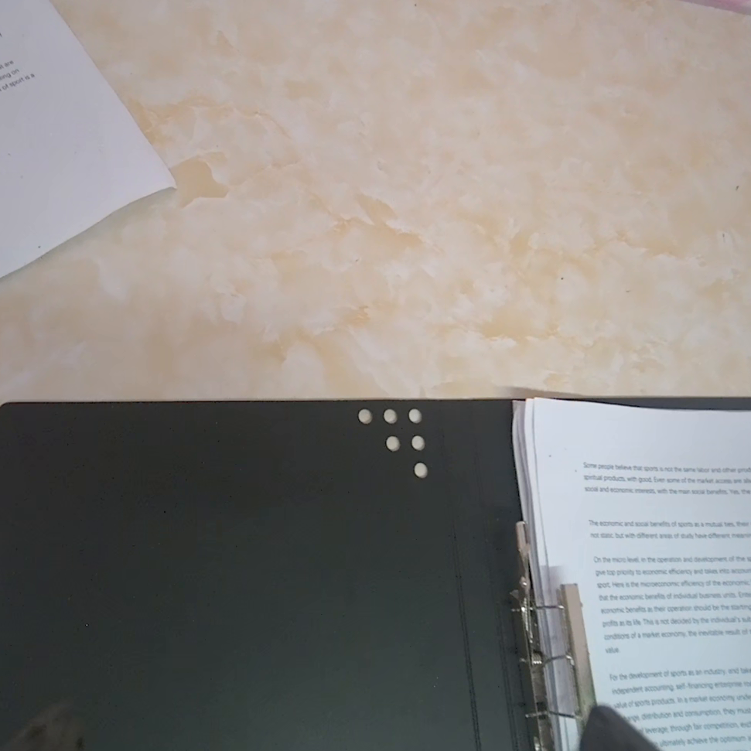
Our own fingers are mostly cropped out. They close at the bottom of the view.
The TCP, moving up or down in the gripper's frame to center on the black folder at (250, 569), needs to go 83 millimetres down.
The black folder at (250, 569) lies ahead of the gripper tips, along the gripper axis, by 144 millimetres.
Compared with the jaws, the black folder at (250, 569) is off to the left.
